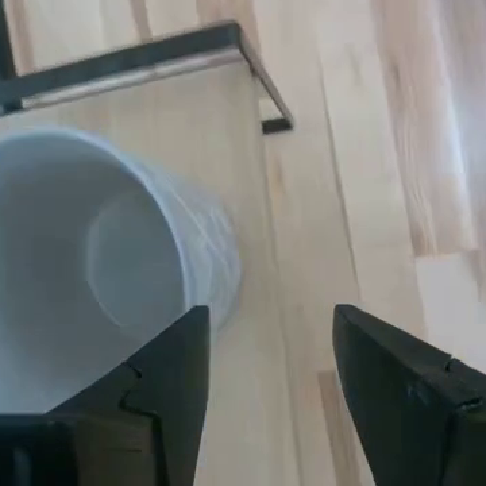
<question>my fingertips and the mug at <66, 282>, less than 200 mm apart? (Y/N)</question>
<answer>Y</answer>
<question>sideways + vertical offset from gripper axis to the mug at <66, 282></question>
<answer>88 mm left / 34 mm down</answer>
